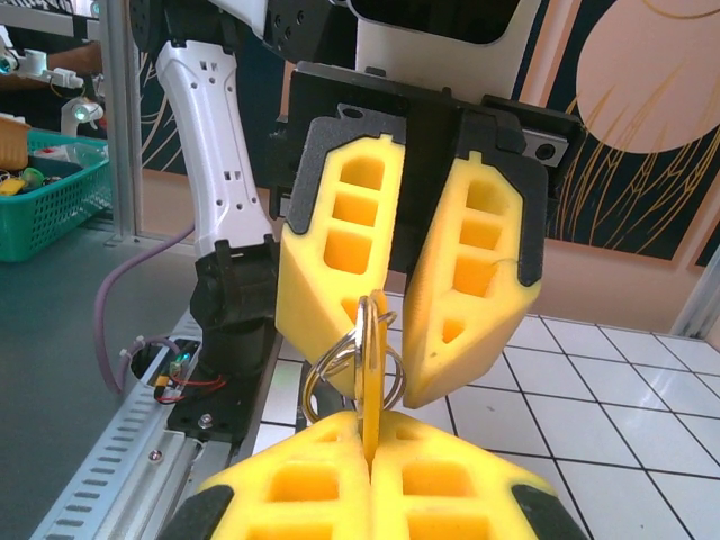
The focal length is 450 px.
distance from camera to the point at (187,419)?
It's 0.404 metres away.

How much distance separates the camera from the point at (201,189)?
That's 0.402 metres.

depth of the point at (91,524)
Somewhere near 0.314 metres.

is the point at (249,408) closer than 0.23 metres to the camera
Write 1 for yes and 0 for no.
0

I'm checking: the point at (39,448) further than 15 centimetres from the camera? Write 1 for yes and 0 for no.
1

